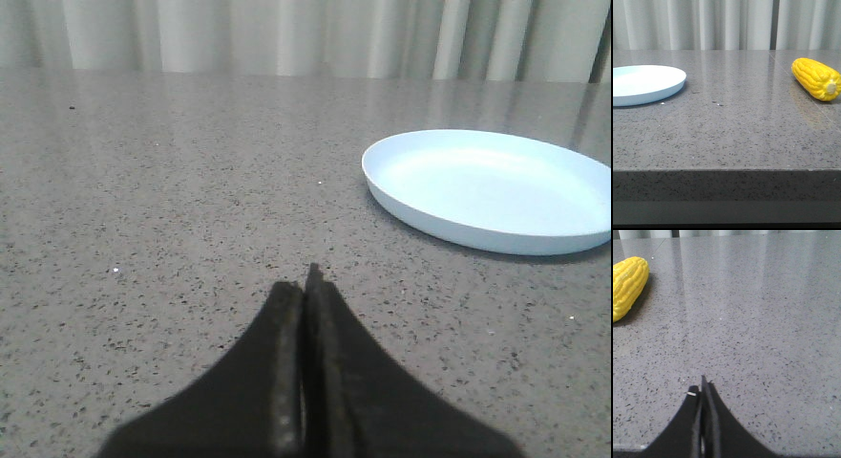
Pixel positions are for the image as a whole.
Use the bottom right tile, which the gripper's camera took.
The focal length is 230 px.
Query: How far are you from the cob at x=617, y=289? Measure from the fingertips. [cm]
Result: 19.2 cm
